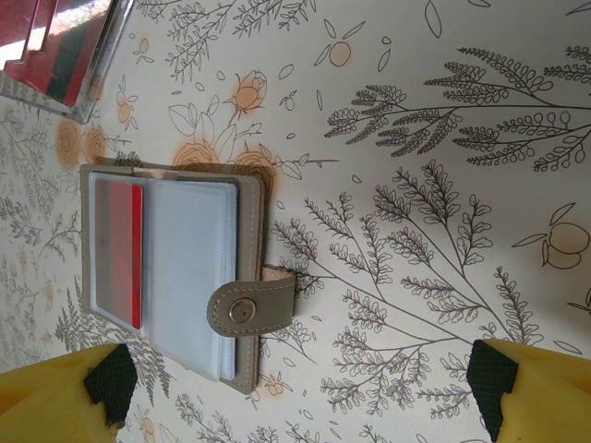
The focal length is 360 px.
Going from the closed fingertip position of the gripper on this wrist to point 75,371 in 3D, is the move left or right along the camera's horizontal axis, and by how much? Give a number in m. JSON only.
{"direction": "left", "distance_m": 0.047}

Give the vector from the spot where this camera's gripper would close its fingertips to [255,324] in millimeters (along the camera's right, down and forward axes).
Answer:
(-18, 5, 49)

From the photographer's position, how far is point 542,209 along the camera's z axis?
10.4 cm

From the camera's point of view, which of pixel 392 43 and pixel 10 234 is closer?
pixel 392 43

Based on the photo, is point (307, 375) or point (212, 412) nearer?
point (307, 375)

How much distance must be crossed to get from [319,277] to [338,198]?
3.3 centimetres

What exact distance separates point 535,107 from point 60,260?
1.075 feet

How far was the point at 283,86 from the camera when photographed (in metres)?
0.154

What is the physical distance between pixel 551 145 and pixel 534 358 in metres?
0.061

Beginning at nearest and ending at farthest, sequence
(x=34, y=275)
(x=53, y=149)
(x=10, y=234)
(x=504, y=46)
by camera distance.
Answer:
1. (x=504, y=46)
2. (x=53, y=149)
3. (x=34, y=275)
4. (x=10, y=234)

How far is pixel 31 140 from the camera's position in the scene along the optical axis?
0.306m

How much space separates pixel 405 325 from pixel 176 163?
0.143m

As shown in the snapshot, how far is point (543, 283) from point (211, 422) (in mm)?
175

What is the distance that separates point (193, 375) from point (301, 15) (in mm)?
189

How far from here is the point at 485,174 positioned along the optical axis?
11.3 centimetres

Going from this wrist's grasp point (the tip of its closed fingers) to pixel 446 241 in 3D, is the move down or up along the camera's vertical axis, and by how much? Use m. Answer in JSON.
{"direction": "up", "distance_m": 0.029}

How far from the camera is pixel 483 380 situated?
88 millimetres

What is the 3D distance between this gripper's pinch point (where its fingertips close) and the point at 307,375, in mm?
71

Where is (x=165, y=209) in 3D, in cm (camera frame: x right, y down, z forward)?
(-6.9, -0.6, 18.9)

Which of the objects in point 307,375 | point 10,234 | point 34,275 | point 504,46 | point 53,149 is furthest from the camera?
point 10,234

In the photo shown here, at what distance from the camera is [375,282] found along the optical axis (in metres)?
0.136

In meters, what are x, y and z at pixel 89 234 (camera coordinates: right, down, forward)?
(-0.140, 0.009, 0.240)

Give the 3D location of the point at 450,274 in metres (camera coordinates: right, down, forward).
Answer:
(0.051, 0.018, 0.120)

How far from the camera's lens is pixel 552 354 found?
0.079 metres

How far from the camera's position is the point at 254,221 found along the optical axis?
159mm

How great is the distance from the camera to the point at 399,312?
131 millimetres

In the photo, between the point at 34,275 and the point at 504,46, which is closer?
the point at 504,46
